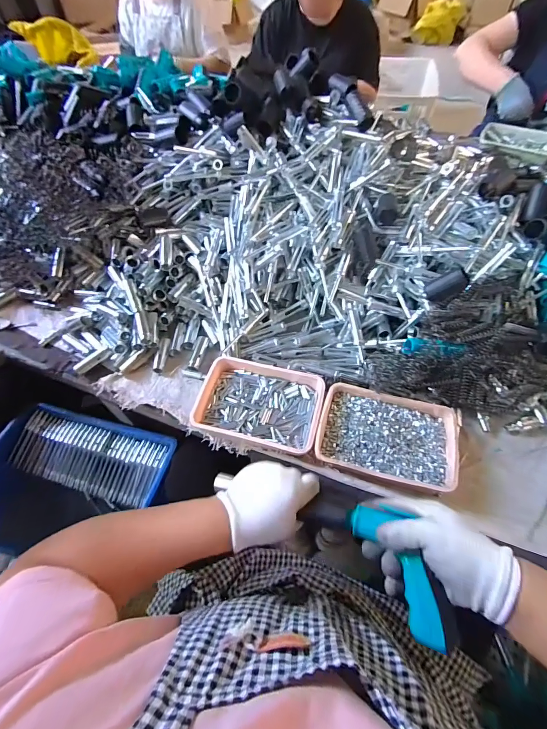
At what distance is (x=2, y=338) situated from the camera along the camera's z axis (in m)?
0.692

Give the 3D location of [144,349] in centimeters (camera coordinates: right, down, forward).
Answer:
(-24.3, -2.9, 63.4)

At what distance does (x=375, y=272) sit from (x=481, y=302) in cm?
18.4

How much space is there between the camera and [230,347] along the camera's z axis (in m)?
0.625

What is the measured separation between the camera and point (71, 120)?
2.407ft

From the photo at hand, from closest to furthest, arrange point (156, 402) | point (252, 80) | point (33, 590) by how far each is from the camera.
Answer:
1. point (33, 590)
2. point (156, 402)
3. point (252, 80)

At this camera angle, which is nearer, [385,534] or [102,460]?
[385,534]

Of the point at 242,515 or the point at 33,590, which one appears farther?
the point at 242,515

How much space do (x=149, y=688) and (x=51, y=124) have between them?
983mm

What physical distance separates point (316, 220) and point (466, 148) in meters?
0.730

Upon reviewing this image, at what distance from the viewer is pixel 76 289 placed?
73.1 centimetres

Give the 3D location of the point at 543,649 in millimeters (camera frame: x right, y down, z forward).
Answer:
(228, 241, 284)

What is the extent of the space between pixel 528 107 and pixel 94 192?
1.314 metres

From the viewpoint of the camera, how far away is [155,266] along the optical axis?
669mm

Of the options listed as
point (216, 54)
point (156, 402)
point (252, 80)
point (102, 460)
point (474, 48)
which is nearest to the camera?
point (156, 402)

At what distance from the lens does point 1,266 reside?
72.4 cm

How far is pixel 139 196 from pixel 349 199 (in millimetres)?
438

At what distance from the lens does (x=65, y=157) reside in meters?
0.648

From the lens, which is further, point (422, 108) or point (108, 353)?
point (422, 108)

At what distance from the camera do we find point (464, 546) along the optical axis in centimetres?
31.4

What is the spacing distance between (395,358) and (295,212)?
350 millimetres

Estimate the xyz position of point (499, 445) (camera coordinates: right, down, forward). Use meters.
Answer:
(0.360, 0.129, 0.536)

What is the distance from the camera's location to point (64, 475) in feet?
2.552
